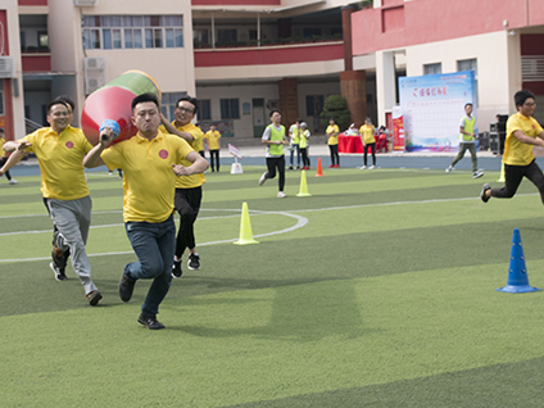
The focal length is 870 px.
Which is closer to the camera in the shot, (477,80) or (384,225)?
(384,225)

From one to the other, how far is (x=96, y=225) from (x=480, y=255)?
804cm

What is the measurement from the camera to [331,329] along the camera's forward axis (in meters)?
7.34

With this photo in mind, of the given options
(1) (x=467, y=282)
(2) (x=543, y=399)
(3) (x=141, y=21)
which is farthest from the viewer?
(3) (x=141, y=21)

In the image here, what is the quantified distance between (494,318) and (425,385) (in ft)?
6.56

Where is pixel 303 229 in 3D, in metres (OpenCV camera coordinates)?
(0.52, 0.41, 14.45)

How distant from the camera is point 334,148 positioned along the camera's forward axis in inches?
1353

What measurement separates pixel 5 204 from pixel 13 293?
1327cm

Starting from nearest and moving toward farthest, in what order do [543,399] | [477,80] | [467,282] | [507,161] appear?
[543,399] < [467,282] < [507,161] < [477,80]

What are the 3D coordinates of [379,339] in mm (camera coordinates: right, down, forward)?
(842, 1065, 6929)

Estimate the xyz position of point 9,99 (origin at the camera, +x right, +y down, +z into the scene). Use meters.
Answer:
(-15.43, -6.15, 50.90)

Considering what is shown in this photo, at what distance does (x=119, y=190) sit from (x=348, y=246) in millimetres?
14469

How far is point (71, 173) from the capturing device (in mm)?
9092

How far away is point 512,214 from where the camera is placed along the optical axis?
1497 cm

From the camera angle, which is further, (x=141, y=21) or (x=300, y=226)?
(x=141, y=21)

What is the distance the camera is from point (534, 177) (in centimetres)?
1292

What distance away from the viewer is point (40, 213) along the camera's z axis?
19.0 metres

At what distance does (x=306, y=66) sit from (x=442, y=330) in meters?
54.3

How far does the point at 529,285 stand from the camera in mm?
8594

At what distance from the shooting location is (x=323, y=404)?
5.35 metres

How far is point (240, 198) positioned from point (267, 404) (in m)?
16.1

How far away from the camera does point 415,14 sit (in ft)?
141

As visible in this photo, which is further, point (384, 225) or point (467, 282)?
point (384, 225)
